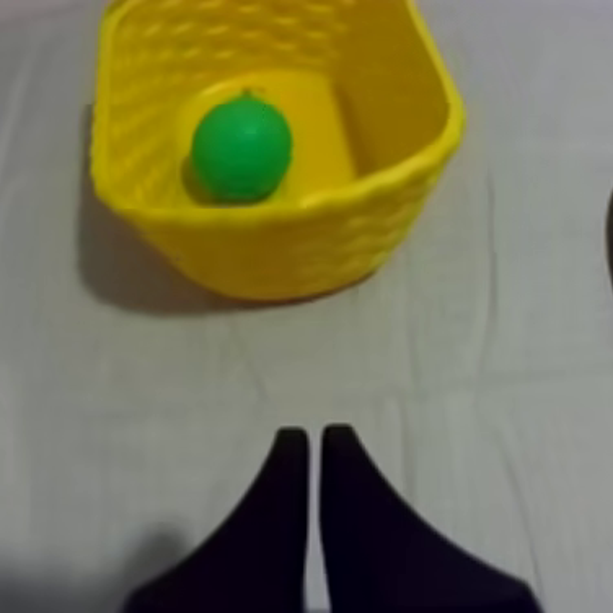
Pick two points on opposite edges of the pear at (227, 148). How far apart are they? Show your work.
Real size: about 6.3 cm
Edges: (191, 148), (291, 148)
Apparent size = 291 - 191 = 100 px
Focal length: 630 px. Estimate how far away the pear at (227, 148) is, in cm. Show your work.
Distance from the camera = focal length * real size / apparent size = 630 * 6.3 / 100 = 39.7 cm
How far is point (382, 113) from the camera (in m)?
0.405
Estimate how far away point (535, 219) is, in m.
0.412
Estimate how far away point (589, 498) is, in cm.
31.9
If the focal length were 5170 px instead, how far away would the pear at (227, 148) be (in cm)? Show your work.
Distance from the camera = focal length * real size / apparent size = 5170 * 6.3 / 100 = 325.7 cm
